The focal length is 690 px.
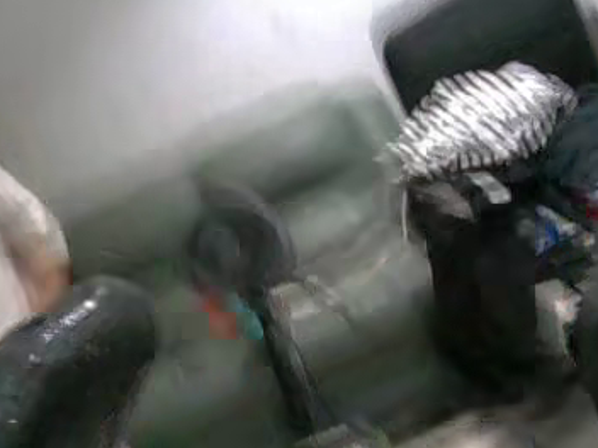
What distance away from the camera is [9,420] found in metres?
0.07

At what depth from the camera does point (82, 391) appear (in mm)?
79

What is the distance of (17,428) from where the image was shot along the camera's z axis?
0.07 meters

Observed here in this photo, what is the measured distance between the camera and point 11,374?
7.3 centimetres

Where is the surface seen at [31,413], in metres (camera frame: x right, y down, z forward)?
(-0.027, 0.019, 0.069)

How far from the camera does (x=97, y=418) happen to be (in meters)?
0.08

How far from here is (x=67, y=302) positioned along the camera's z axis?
0.299 feet

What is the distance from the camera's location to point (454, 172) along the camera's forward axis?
43.09 inches

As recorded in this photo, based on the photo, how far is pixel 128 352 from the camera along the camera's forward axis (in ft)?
0.30

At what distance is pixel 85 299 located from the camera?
3.63 inches
